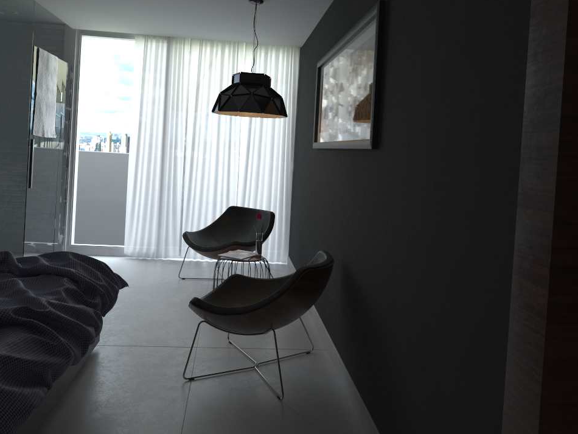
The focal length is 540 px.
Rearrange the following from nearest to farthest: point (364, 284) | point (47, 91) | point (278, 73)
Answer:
point (364, 284) → point (47, 91) → point (278, 73)

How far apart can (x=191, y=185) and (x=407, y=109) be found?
418cm

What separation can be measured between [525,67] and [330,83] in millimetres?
2715

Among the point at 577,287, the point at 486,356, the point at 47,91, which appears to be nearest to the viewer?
the point at 577,287

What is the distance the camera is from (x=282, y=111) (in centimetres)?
408

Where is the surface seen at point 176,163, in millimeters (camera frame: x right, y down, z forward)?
(-1263, -599, 5987)

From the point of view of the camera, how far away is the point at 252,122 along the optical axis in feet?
19.8

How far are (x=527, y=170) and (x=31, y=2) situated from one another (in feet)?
16.1

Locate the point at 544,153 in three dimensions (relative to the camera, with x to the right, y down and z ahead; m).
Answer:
(0.41, -0.10, 0.85)

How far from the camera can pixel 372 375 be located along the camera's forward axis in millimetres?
2591

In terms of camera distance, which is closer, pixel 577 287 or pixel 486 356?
pixel 577 287

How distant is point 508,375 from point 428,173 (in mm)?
1074

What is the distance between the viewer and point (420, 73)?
2.03 m

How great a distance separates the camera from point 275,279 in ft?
11.8

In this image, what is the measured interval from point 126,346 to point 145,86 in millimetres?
3308

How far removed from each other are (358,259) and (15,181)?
3396mm

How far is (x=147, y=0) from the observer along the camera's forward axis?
432 centimetres

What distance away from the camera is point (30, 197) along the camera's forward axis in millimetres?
4891

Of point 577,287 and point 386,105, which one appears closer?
point 577,287

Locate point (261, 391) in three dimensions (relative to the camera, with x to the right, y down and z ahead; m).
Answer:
(-0.15, 0.93, 3.01)

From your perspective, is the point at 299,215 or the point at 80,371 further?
the point at 299,215

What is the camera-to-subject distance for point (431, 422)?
1852mm

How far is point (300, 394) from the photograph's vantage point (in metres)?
2.99
